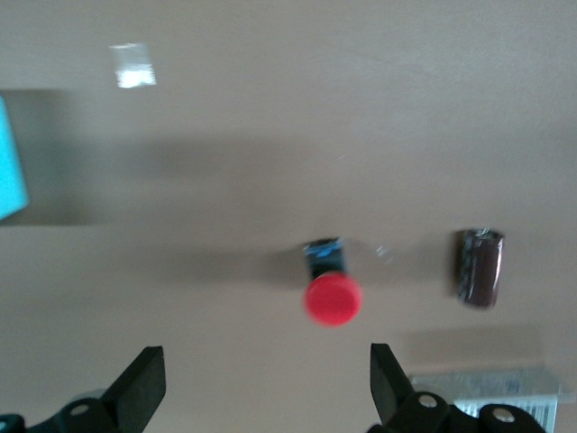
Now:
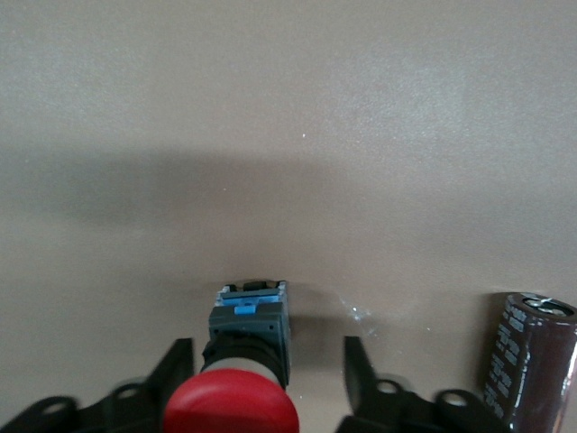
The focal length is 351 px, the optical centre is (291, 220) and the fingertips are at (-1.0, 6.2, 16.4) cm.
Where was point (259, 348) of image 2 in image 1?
[336, 269]
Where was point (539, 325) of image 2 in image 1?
[479, 245]
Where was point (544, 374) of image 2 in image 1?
[484, 269]
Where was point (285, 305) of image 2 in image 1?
[342, 250]
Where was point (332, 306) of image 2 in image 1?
[367, 248]
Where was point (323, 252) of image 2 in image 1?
[358, 218]
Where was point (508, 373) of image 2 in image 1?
[468, 272]
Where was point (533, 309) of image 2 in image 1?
[476, 238]
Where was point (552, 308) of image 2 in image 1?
[487, 235]
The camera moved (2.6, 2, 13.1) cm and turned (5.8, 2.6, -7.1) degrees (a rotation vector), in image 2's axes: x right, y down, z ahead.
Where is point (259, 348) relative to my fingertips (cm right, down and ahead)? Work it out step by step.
In image 1: (336, 269)
Lens distortion: small
With the camera's turn undone = (336, 269) rotated by (-5.8, -2.6, 7.1) degrees = (312, 310)
Shift in x = 312 - 259 = 53 px
Pixels from centre = 312 - 291 = 21 px
Depth = (focal length · move right - pixels from centre · move ahead) / shift = (351 · 2.6 - 21 · 13.1) / 53 = (912.6 - 275.1) / 53 = 637.5 / 53 = 12.0 cm
Right of the camera = (x - centre x) · depth / focal length = (259 - 291) · 12.0 / 351 = -1.1 cm
Down from the camera = (y - centre y) · depth / focal length = (348 - 220) · 12.0 / 351 = 4.4 cm
Offset = (right, down, depth) - fingertips = (-1.1, 4.4, 12.0) - (-1.0, 6.2, 16.4) = (-0.1, -1.8, -4.4) cm
Between the fingers? no
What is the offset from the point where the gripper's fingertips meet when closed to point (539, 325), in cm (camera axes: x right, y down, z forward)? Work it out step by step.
In image 1: (479, 245)
Lens distortion: small
With the camera's turn undone = (479, 245) rotated by (-5.8, -2.6, 7.1) degrees = (455, 302)
Shift in x = 455 - 539 = -84 px
Pixels from centre = 455 - 291 = 164 px
Depth = (focal length · move right - pixels from centre · move ahead) / shift = (351 · 2.6 - 164 · 13.1) / (-84) = (912.6 - 2148.4) / (-84) = -1235.8 / (-84) = 14.7 cm
Right of the camera ≈ 10.5 cm
Down from the camera ≈ 4.5 cm
Offset = (right, down, depth) - fingertips = (10.5, 4.5, 14.7) - (-1.0, 6.2, 16.4) = (11.5, -1.7, -1.7) cm
Between the fingers? no
